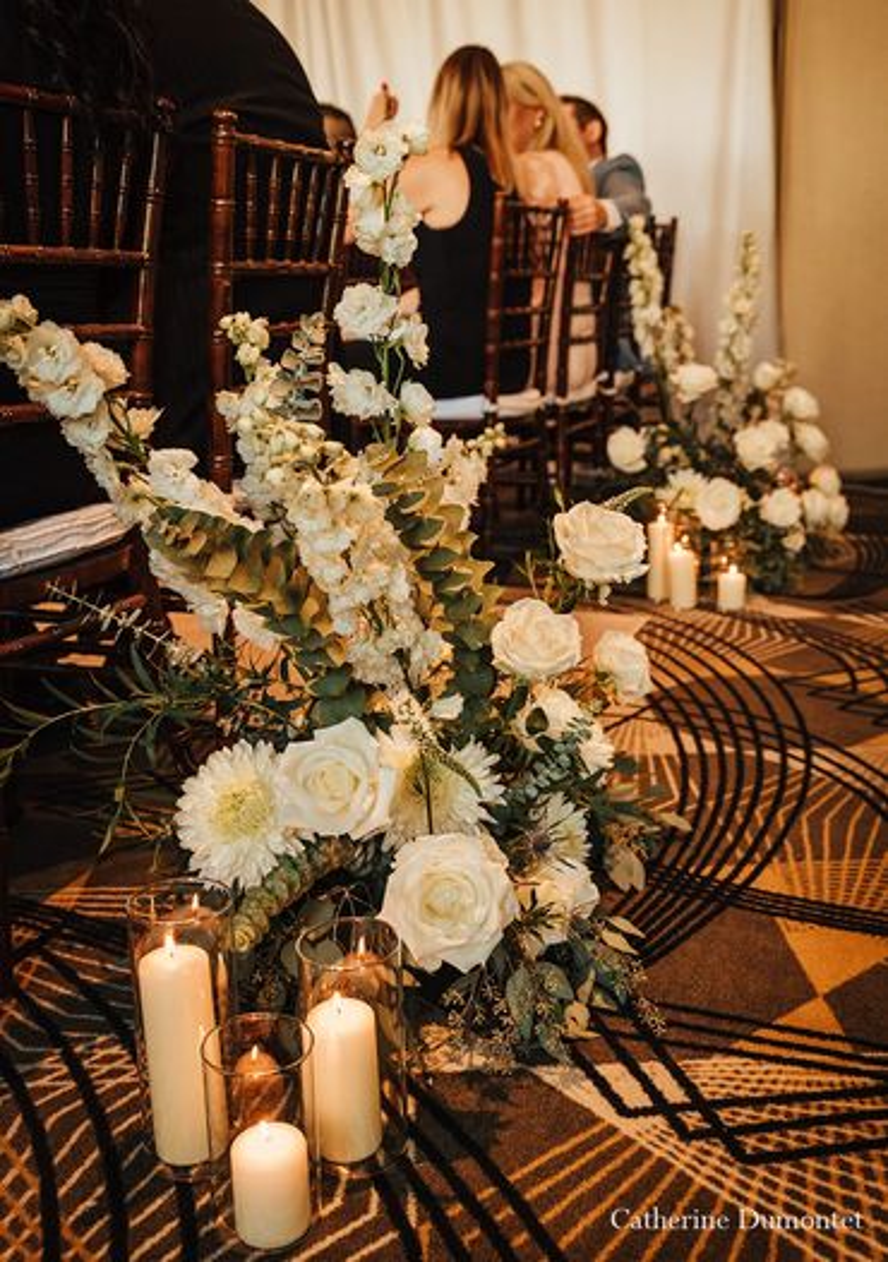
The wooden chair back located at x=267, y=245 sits 2.50 m from the camera.
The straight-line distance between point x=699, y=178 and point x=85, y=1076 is 3.86 m.
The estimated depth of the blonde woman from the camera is 4.21 m.
